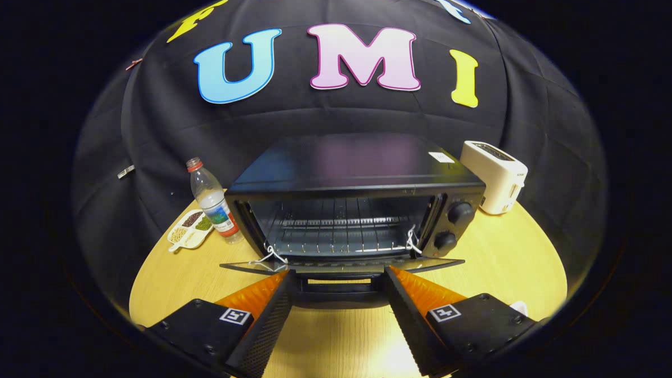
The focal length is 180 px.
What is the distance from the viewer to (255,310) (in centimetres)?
7.4

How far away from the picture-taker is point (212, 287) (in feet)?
0.81

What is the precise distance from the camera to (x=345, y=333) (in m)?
0.18

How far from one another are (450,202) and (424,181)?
0.05 meters

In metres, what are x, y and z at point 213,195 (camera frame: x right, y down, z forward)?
(-0.225, 0.011, 0.287)

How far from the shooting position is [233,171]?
25.14 inches

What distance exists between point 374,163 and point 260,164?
6.34 inches

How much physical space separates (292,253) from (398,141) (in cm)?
29.4

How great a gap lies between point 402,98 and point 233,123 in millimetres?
582

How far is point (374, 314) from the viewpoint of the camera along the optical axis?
8.20 inches

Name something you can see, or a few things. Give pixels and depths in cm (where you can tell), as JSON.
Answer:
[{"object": "clear water bottle", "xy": [212, 201]}, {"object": "toaster oven", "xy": [353, 204]}, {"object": "white toaster", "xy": [494, 176], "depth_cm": 34.0}, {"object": "tabletop", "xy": [500, 256]}, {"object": "wire rack", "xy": [337, 236]}]

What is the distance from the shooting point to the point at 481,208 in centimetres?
38.9

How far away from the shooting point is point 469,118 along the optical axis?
22.09 inches

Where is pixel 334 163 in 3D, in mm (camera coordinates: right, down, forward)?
(-3, -38, 239)

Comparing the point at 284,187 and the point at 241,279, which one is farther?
the point at 241,279

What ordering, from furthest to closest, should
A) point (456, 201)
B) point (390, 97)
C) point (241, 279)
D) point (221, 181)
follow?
point (221, 181), point (390, 97), point (241, 279), point (456, 201)

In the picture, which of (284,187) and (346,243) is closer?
(284,187)

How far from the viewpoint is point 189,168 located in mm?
256
